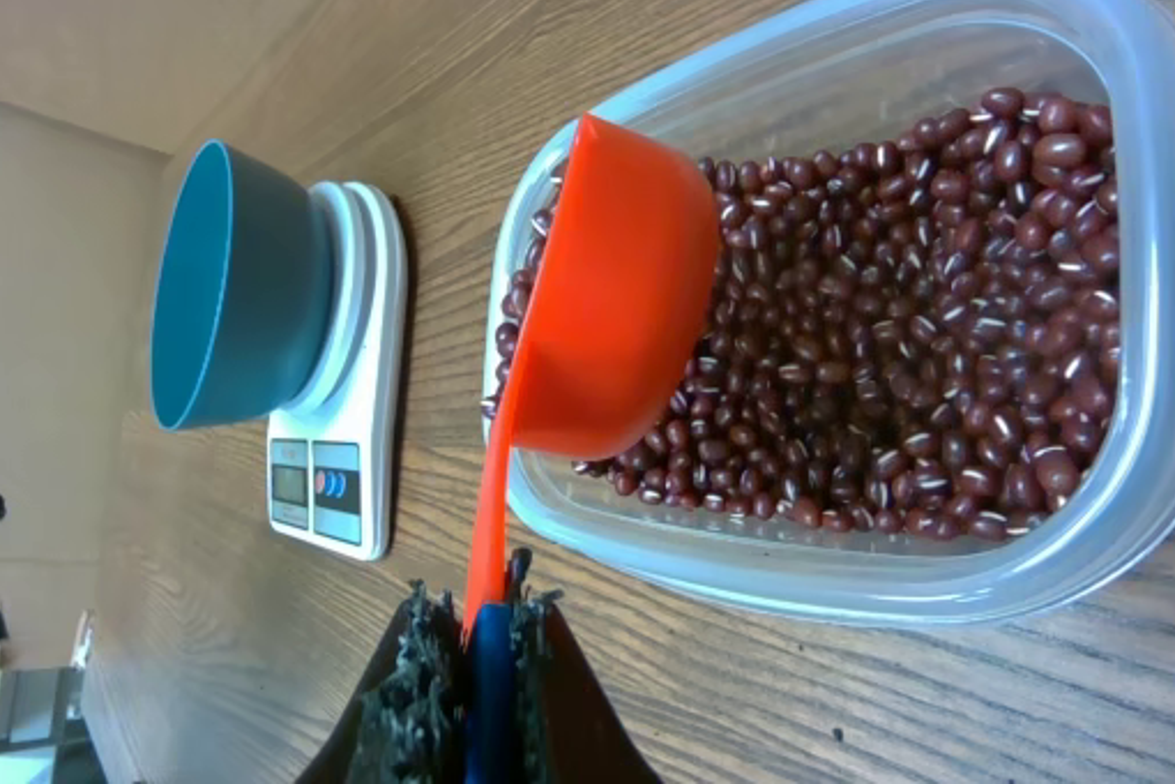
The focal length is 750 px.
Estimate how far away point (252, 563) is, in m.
0.565
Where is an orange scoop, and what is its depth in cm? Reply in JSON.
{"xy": [618, 300], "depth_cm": 13.0}
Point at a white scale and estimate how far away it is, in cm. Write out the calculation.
Position in the image: (332, 457)
Edges: (324, 547), (349, 184)
Size in the image = √((349 - 324)² + (547 - 184)²) = 364 px
True size ≈ 21.0 cm
Depth = focal length × true size / size in the image = 750 × 21.0 / 364 = 43.3 cm
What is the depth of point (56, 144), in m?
1.043
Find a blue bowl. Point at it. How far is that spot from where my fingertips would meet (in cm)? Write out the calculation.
Where the fingertips would meet: pixel (501, 640), depth ≈ 9.5 cm
Blue bowl: pixel (240, 321), depth ≈ 36.4 cm
Forward = object depth - fingertip depth = 36.4 - 9.5 = 26.9 cm
Right of the fingertips ≈ -12.7 cm
Down from the fingertips ≈ -5.6 cm
Distance = √(forward² + right² + down²) = √(26.9² + (-12.7)² + (-5.6)²) = 30.3 cm
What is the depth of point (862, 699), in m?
0.192
